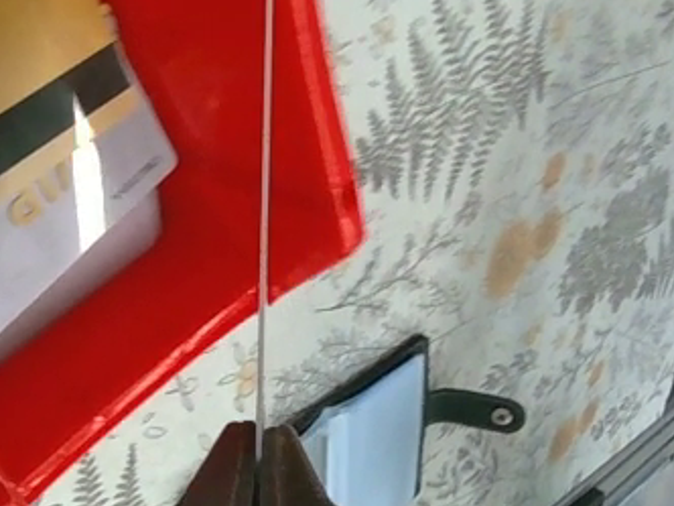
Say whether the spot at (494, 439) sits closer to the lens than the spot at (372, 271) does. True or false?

false

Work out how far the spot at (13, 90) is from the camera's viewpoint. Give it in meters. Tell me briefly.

Around 0.204 m.

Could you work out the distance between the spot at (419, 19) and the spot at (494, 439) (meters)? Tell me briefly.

Roughly 0.292 m.

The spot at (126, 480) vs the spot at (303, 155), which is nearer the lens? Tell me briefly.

The spot at (303, 155) is closest.

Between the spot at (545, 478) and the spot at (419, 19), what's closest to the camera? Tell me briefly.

The spot at (419, 19) is closer.

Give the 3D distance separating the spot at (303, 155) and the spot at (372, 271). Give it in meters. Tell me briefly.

0.175 m or so.

